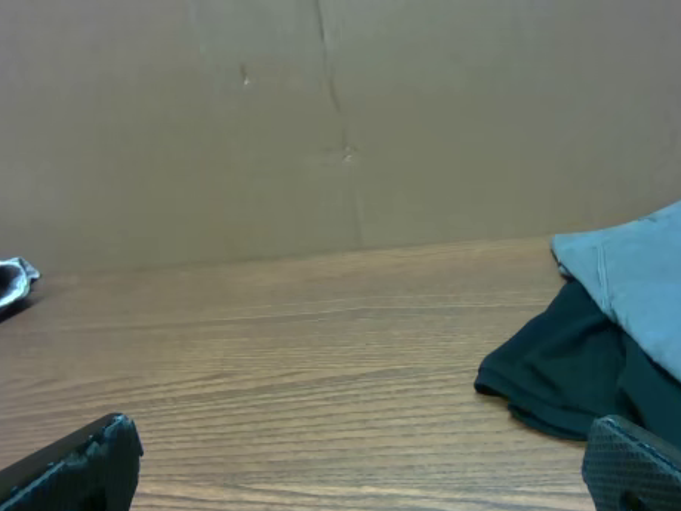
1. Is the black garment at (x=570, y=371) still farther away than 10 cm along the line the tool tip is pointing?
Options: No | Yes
Yes
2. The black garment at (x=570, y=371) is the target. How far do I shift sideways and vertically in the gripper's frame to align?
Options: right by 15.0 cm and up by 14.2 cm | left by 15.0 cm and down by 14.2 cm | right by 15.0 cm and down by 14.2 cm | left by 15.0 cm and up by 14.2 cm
right by 15.0 cm and down by 14.2 cm
